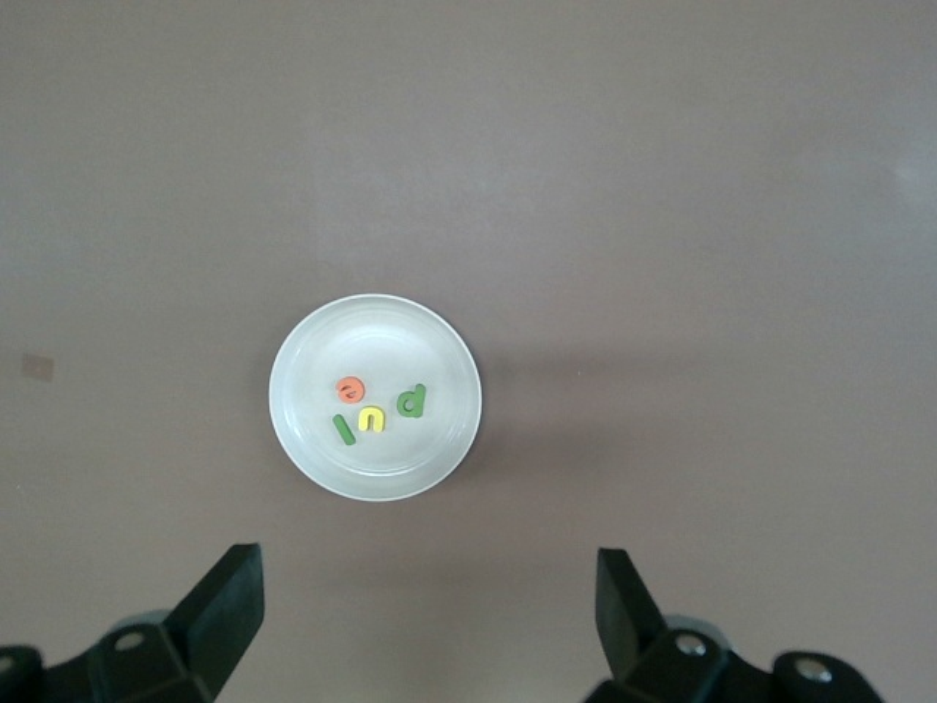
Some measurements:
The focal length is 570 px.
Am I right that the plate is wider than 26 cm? No.
